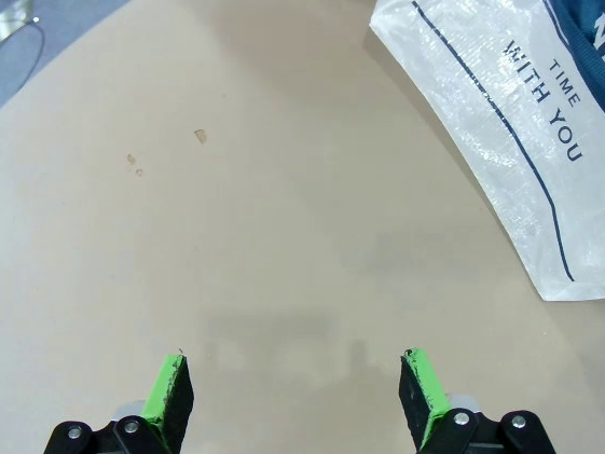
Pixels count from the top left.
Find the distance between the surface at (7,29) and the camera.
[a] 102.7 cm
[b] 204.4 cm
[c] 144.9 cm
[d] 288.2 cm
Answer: c
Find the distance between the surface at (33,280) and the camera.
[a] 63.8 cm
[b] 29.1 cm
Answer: b
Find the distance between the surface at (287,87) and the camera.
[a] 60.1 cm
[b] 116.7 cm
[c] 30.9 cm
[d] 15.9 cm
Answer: c
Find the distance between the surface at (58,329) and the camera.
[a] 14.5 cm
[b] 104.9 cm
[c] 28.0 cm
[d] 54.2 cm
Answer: c
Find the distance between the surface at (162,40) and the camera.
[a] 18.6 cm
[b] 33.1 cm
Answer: b
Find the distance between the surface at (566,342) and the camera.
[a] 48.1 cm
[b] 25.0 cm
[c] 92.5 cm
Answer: b
